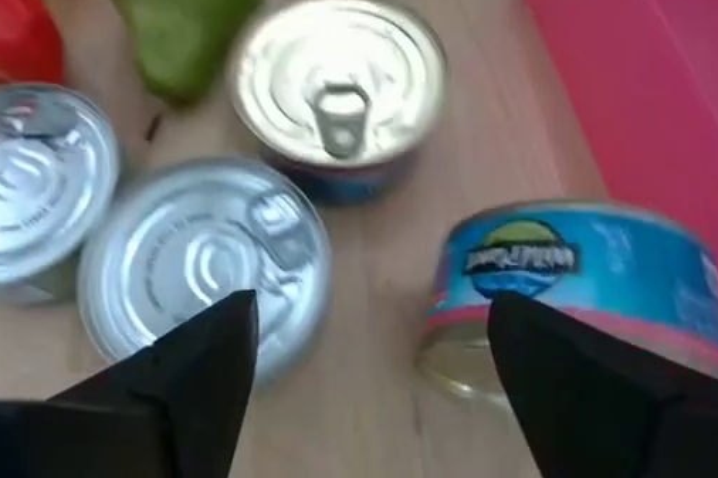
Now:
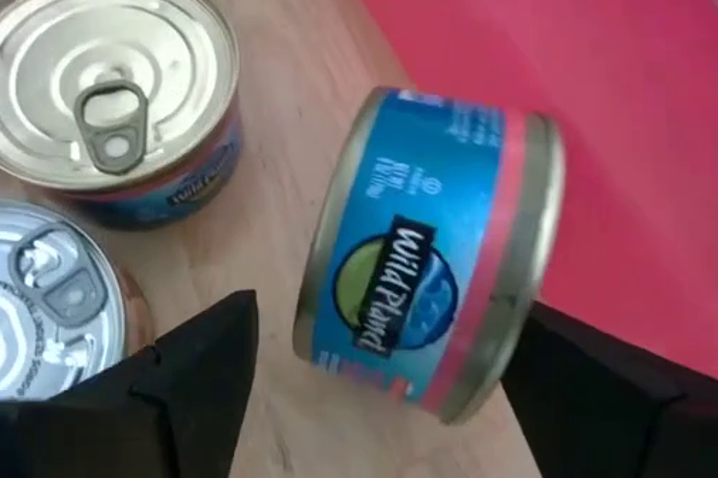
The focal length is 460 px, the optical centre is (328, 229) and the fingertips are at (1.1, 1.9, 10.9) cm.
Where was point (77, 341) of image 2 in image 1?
[289, 281]
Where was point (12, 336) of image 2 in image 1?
[242, 266]
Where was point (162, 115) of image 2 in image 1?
[380, 119]
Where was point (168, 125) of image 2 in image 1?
[383, 128]
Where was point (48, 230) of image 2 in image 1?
[278, 192]
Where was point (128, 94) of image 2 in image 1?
[356, 96]
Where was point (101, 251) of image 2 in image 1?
[317, 217]
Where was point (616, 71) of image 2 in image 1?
out of view
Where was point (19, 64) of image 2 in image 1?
[278, 56]
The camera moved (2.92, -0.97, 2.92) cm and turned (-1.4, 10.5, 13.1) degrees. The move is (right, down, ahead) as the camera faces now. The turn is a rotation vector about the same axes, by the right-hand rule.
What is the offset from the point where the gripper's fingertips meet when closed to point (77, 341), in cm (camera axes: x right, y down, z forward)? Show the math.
In image 1: (289, 281)
Lens distortion: small
Without the rotation = (289, 281) rotated by (1.4, -10.5, -13.1) degrees = (215, 289)
Disparity in x = 215 − 77 = 138 px
Pixels from centre = 215 − 328 = -113 px
Depth = (focal length × move right − pixels from centre × move ahead) / disparity = (460 × 2.92 − (-113) × 2.92) / 138 = (1343.2 − (-329.96)) / 138 = 1673.16 / 138 = 12.1 cm
Right of the camera = (x − centre x) × depth / focal length = (77 − 328) × 12.1 / 460 = -6.6 cm
Down from the camera = (y − centre y) × depth / focal length = (341 − 229) × 12.1 / 460 = 2.9 cm
From the fingertips = (right, down, depth) − fingertips = (-6.6, 2.9, 12.1) − (1.1, 1.9, 10.9) = (-7.7, 1.0, 1.2) cm
Would closing now pinch that exact spot? no
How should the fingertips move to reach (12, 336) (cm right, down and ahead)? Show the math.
In image 1: (242, 266)
Lens distortion: small
Without the rotation = (242, 266) rotated by (1.4, -10.5, -13.1) degrees = (162, 286)
Disparity in x = 162 − 12 = 150 px
Pixels from centre = 162 − 328 = -166 px
Depth = (focal length × move right − pixels from centre × move ahead) / disparity = (460 × 2.92 − (-166) × 2.92) / 150 = (1343.2 − (-484.72)) / 150 = 1827.92 / 150 = 12.2 cm
Right of the camera ≈ -8.6 cm
Down from the camera ≈ 2.9 cm
From the fingertips = (right, down, depth) − fingertips = (-8.6, 2.9, 12.2) − (1.1, 1.9, 10.9) = (-9.7, 1.0, 1.3) cm
Would closing now pinch that exact spot? no
